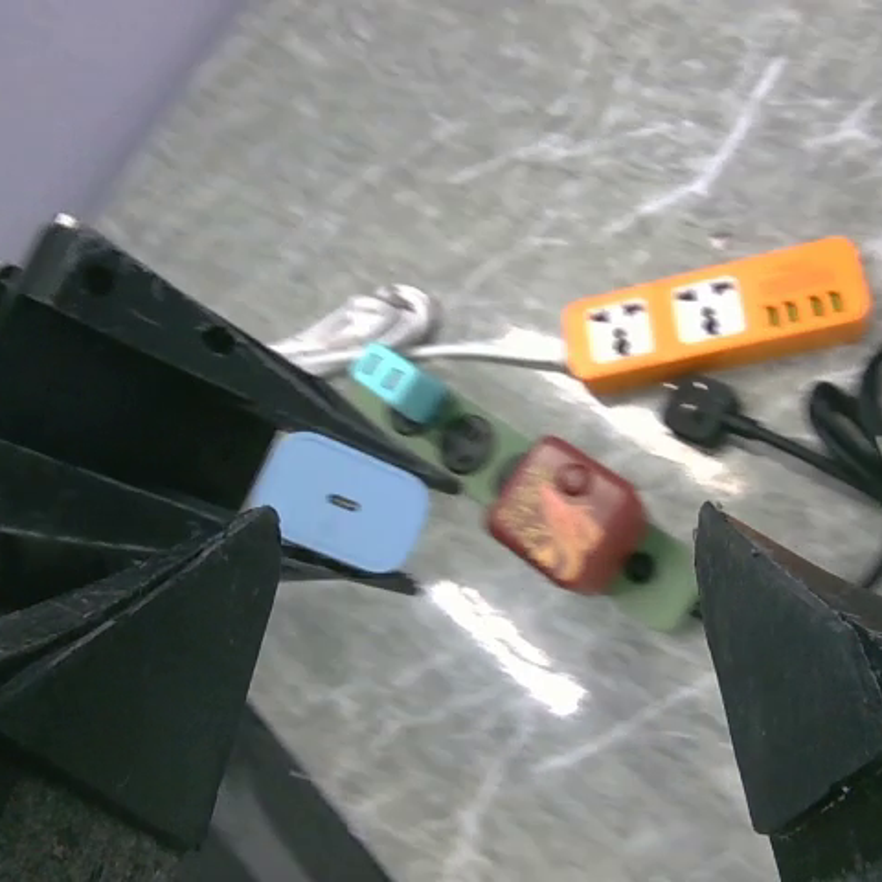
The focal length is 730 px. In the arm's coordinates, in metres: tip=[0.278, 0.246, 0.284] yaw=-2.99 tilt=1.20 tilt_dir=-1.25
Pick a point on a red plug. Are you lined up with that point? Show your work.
Red plug: pixel (565, 513)
Going straight down, the gripper lands at: (697, 605)
Error right in the picture ≈ -0.041 m
Error up in the picture ≈ 0.036 m
Picture right, in the arm's axes = (cos(yaw), sin(yaw)) = (cos(-2.99), sin(-2.99)) = (-0.989, -0.151)
Picture up, in the arm's axes = (-sin(yaw), cos(yaw)) = (0.151, -0.989)
Move = error right × picture right + error up × picture up = -0.041 × (-0.989, -0.151) + 0.036 × (0.151, -0.989) = (0.046, -0.029) m
Goal = tip + move = (0.278, 0.246) + (0.046, -0.029) = (0.324, 0.217) m
Length of the move = √(0.046² + (-0.029)²) = 0.054 m
Lined up (within 0.02 m)? 0.054 ≥ 0.02, so no
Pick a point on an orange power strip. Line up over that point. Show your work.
Orange power strip: pixel (798, 298)
Going straight down, the gripper lands at: (697, 605)
Error right in the picture ≈ 0.068 m
Error up in the picture ≈ 0.153 m
Picture right, in the arm's axes = (cos(yaw), sin(yaw)) = (cos(-2.99), sin(-2.99)) = (-0.989, -0.151)
Picture up, in the arm's axes = (-sin(yaw), cos(yaw)) = (0.151, -0.989)
Move = error right × picture right + error up × picture up = 0.068 × (-0.989, -0.151) + 0.153 × (0.151, -0.989) = (-0.044, -0.162) m
Goal = tip + move = (0.278, 0.246) + (-0.044, -0.162) = (0.234, 0.084) m
Length of the move = √((-0.044)² + (-0.162)²) = 0.168 m
Lined up to begin with (within 0.02 m)? 0.168 ≥ 0.02, so no
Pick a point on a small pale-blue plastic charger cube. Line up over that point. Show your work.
Small pale-blue plastic charger cube: pixel (414, 394)
Going straight down, the gripper lands at: (697, 605)
Error right in the picture ≈ -0.136 m
Error up in the picture ≈ 0.114 m
Picture right, in the arm's axes = (cos(yaw), sin(yaw)) = (cos(-2.99), sin(-2.99)) = (-0.989, -0.151)
Picture up, in the arm's axes = (-sin(yaw), cos(yaw)) = (0.151, -0.989)
Move = error right × picture right + error up × picture up = -0.136 × (-0.989, -0.151) + 0.114 × (0.151, -0.989) = (0.152, -0.092) m
Goal = tip + move = (0.278, 0.246) + (0.152, -0.092) = (0.430, 0.154) m
Length of the move = √(0.152² + (-0.092)²) = 0.178 m
Lined up to begin with (within 0.02 m)? 0.178 ≥ 0.02, so no
